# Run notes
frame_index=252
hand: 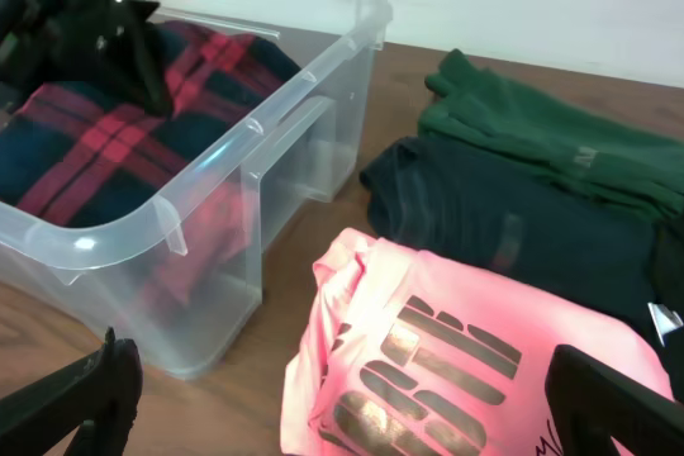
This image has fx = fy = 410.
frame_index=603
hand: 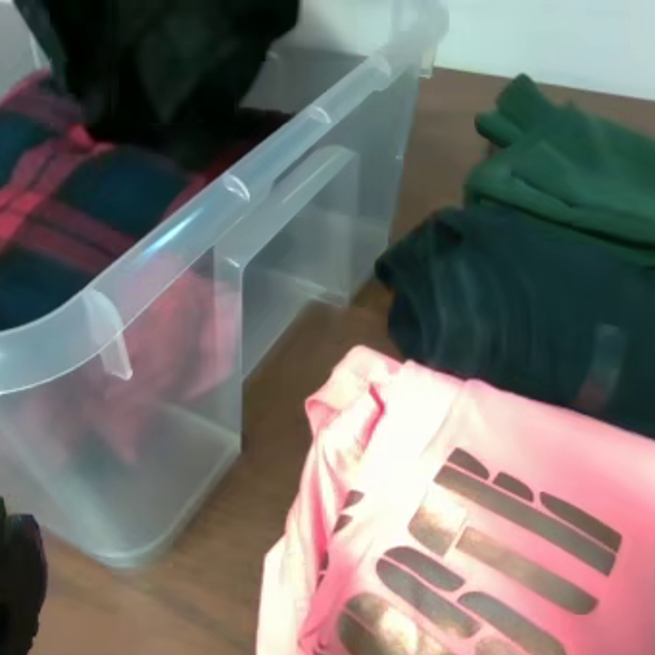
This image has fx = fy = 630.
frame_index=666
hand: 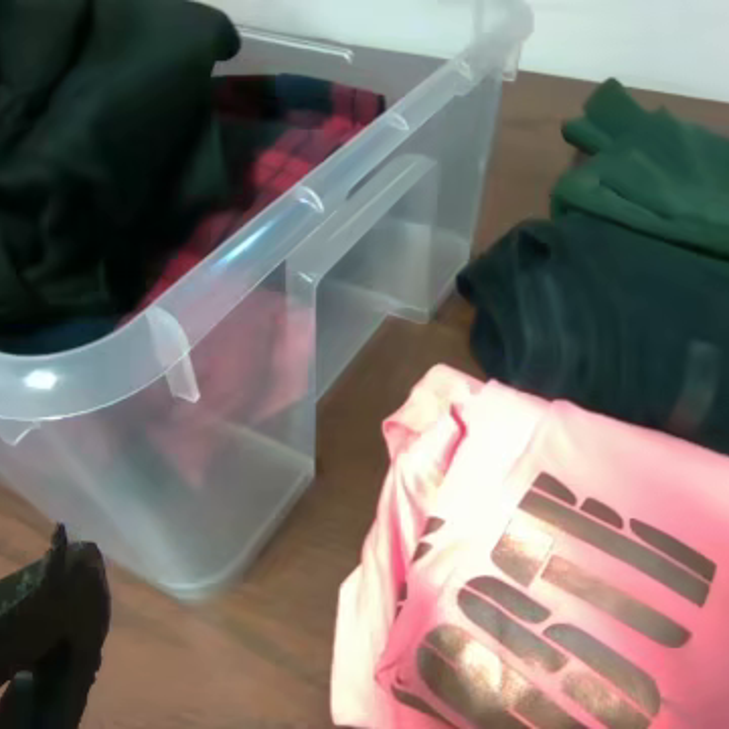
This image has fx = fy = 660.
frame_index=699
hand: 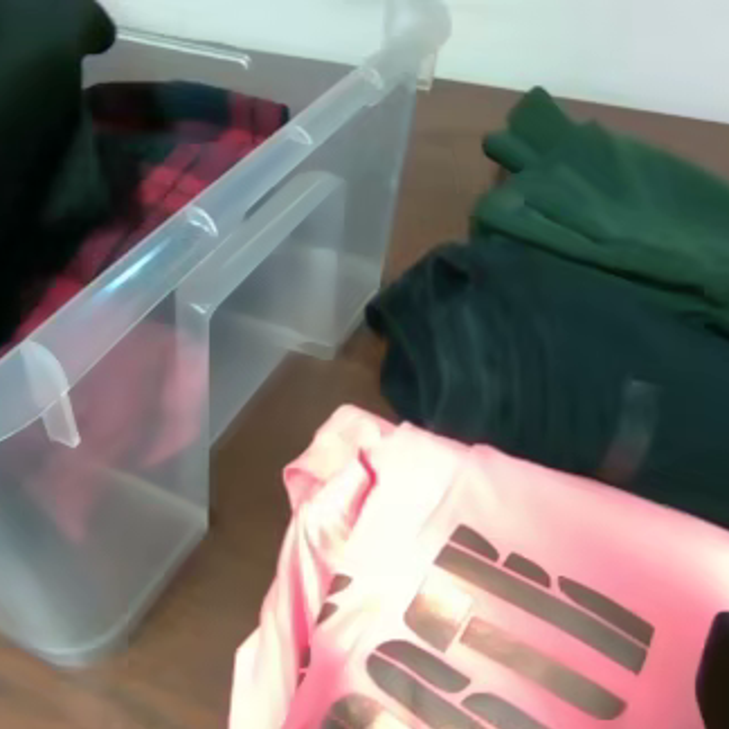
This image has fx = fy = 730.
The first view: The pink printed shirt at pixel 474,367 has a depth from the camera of 20 cm.
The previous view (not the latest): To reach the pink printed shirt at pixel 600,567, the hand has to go right.
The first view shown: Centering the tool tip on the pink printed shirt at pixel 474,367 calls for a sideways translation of 6 cm right.
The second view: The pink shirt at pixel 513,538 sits 21 cm from the camera.
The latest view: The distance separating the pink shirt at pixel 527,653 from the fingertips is 12 cm.
